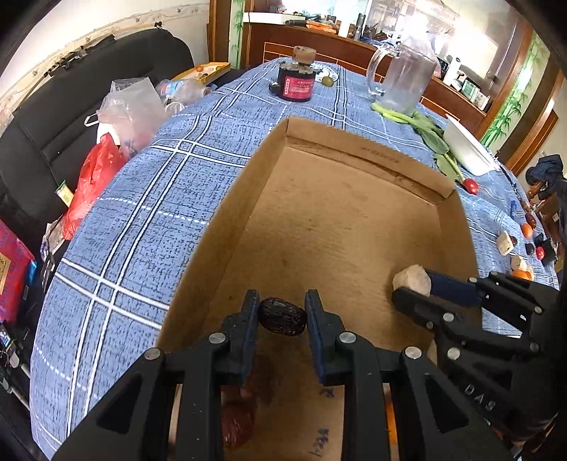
Under 40 centimeters from the camera, the spot at x=341, y=254? Return a boolean.
=> true
Under 20 centimeters from the camera, the spot at x=242, y=103? Return a boolean.
=> false
Under 23 centimeters from the camera, the spot at x=450, y=290? Return a boolean.
=> true
Under 10 centimeters from the camera, the spot at x=450, y=220? Return a boolean.
=> false
